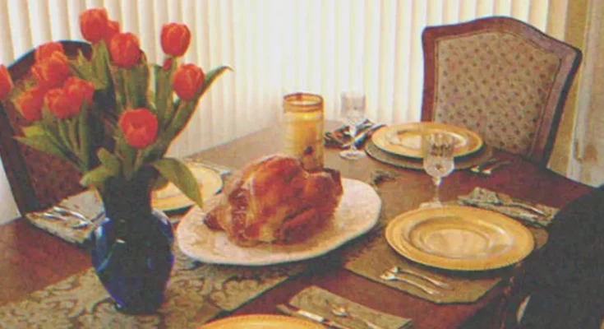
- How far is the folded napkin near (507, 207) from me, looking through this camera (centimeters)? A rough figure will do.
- Roughly 273 centimeters.
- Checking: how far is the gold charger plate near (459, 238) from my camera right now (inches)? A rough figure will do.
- Roughly 103 inches.
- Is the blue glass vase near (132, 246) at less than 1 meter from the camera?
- No.
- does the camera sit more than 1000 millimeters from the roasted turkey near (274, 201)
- Yes.
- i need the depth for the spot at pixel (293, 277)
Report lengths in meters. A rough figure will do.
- Roughly 2.46 meters.
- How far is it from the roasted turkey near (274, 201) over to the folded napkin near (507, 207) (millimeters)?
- Roughly 564 millimeters.
